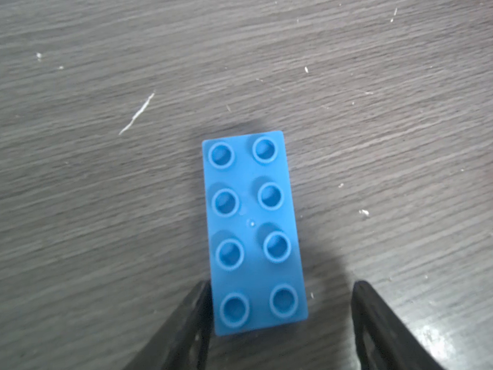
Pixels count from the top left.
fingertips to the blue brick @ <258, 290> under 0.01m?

no

